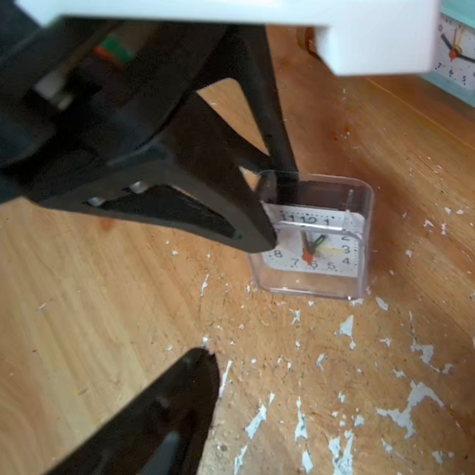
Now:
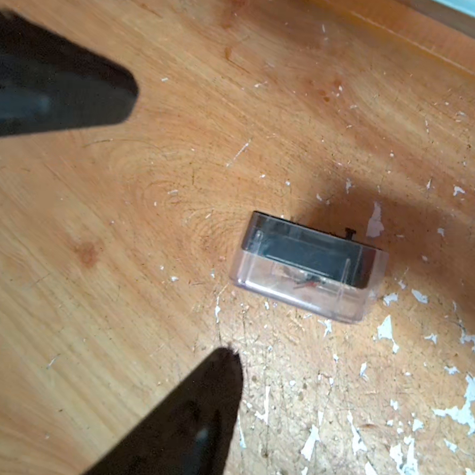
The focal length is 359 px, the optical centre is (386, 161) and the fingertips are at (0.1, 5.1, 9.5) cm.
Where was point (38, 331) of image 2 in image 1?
[41, 276]
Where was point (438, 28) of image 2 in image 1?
[431, 100]
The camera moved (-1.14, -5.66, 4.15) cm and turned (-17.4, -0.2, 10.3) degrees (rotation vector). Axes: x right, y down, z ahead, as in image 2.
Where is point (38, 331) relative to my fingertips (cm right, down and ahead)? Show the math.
In image 1: (41, 276)
Lens distortion: small
Without the rotation = (41, 276) rotated by (17.4, 0.2, -10.3) degrees = (82, 218)
Parallax in y = 218 - 331 = -113 px
Pixels from centre = 218 - 161 = 57 px
Depth = (focal length * move down - pixels from centre * move ahead) / parallax = (359 * (-5.66) - 57 * 4.15) / (-113) = (-2031.94 - 236.55) / (-113) = -2268.49 / (-113) = 20.1 cm
Right of the camera ≈ -19.5 cm
Down from the camera ≈ 8.9 cm
Offset = (right, down, depth) - fingertips = (-19.5, 8.9, 20.1) - (0.1, 5.1, 9.5) = (-19.6, 3.8, 10.6) cm
Between the fingers? no
